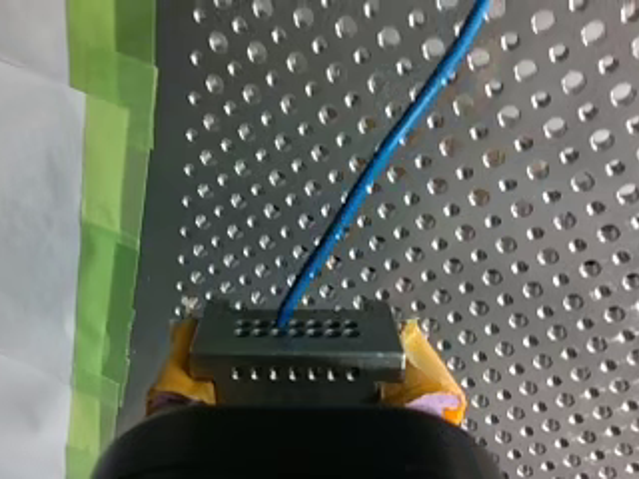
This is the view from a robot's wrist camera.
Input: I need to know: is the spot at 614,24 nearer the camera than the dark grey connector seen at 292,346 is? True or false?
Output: False.
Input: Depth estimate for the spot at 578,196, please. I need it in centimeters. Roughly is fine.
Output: Depth: 28 centimeters.
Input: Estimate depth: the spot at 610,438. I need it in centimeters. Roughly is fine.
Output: Approximately 34 centimeters.
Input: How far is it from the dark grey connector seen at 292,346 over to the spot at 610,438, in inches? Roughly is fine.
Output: 11 inches or so.
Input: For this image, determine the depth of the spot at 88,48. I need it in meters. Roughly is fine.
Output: The spot at 88,48 sits about 0.31 meters away.
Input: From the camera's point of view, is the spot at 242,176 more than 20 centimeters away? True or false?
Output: True.
